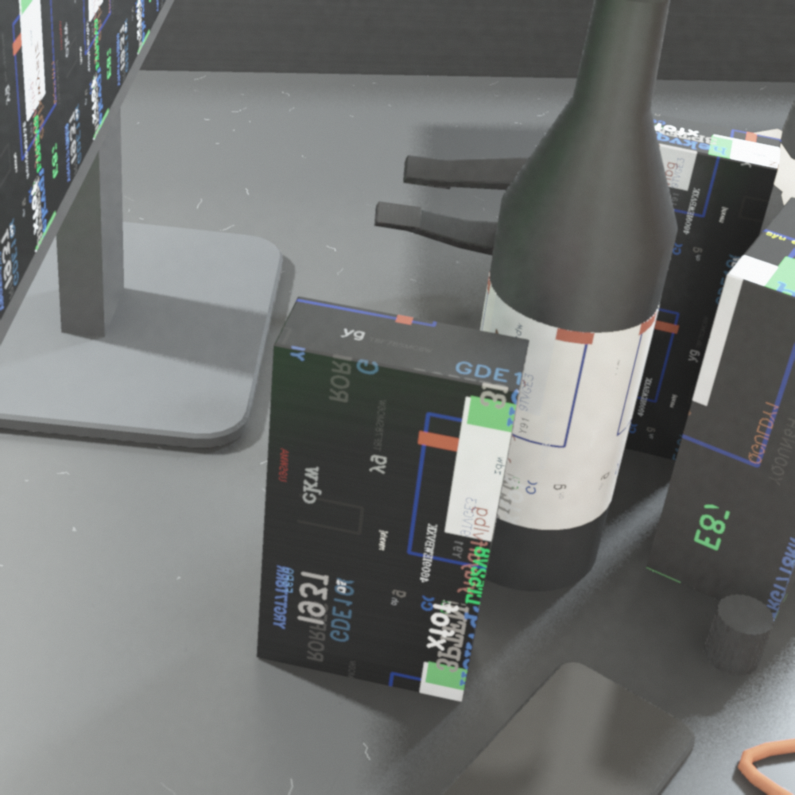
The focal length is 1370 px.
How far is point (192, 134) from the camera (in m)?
1.031
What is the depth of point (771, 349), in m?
0.590
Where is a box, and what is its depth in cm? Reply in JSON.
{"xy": [382, 492], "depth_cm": 54.1}
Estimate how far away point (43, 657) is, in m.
0.597
